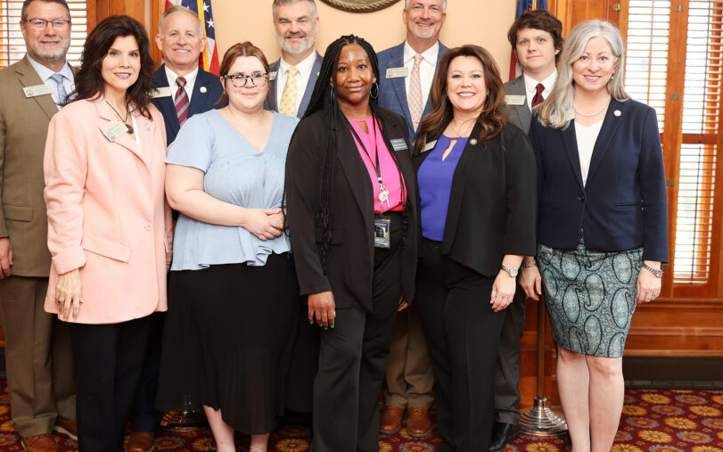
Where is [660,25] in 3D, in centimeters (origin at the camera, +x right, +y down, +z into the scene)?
(179, -120, 413)

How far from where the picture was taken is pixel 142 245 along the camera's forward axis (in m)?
2.54

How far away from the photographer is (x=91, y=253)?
2.46m

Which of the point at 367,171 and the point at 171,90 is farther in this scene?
the point at 171,90

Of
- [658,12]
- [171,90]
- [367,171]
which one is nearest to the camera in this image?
[367,171]

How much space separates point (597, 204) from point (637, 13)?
208 cm

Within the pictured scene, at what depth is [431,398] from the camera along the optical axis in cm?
345

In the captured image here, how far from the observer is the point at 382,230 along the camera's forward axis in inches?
99.1

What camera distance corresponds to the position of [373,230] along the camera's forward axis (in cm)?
248

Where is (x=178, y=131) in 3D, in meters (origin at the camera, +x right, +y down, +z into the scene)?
(-0.79, -0.41, 2.93)

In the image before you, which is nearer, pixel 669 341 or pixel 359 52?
pixel 359 52

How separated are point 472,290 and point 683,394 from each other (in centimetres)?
209

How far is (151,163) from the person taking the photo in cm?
259

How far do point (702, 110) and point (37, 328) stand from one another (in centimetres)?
389

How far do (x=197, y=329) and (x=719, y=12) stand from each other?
11.7 feet

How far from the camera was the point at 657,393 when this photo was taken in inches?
157

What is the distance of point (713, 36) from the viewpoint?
13.7 ft

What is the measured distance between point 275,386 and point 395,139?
109 cm

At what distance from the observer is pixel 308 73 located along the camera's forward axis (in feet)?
11.3

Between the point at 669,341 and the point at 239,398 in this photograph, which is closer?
the point at 239,398

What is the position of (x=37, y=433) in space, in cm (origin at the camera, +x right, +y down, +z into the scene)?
(-143, 92, 300)

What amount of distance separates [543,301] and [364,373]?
1247mm

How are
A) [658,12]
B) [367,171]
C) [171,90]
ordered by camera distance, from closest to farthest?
[367,171]
[171,90]
[658,12]
